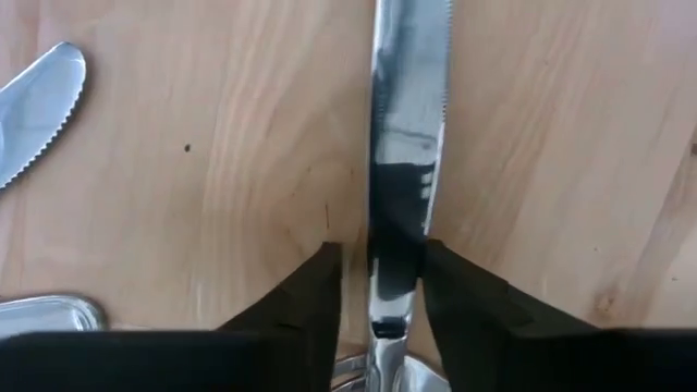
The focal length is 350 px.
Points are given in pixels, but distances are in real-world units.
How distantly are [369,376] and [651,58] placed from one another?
128 millimetres

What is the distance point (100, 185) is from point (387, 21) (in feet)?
0.286

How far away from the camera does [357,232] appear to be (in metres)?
0.103

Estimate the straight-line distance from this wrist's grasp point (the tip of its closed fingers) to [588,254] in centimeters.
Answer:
6.9

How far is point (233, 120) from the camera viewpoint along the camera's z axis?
0.096 metres

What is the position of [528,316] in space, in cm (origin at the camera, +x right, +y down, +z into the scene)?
(3.1, 2.1, 6.2)

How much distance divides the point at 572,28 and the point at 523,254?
0.224ft

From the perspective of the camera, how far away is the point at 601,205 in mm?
113

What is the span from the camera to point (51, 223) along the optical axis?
0.320ft

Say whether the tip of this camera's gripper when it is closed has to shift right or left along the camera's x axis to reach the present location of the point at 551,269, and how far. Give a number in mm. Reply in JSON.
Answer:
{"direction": "right", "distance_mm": 56}

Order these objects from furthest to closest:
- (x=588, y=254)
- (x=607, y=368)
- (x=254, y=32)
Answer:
(x=588, y=254) → (x=254, y=32) → (x=607, y=368)

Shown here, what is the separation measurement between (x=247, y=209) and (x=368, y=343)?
0.181 feet

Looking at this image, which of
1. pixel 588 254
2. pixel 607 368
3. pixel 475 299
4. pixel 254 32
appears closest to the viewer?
pixel 607 368

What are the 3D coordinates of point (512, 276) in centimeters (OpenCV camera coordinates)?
(5.3, 2.5, 11.5)

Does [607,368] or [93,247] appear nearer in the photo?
[607,368]

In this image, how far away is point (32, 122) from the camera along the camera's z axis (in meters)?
0.090

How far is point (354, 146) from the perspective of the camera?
98 millimetres

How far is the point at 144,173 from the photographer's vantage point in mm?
97

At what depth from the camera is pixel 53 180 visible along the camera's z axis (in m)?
0.095

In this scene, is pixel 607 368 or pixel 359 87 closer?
pixel 607 368

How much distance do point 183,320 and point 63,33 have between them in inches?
3.30

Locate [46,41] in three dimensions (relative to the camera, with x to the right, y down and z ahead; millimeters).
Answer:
(-76, -39, 87)

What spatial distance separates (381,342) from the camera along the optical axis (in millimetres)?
104

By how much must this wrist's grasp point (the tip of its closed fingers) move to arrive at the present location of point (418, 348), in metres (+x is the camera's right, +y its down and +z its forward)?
(0.012, 0.029, 0.003)

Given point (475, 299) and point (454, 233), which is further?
point (454, 233)

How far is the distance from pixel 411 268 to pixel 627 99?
8.4cm

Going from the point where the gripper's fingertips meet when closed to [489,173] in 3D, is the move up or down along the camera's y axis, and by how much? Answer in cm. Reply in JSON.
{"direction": "up", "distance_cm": 2.7}
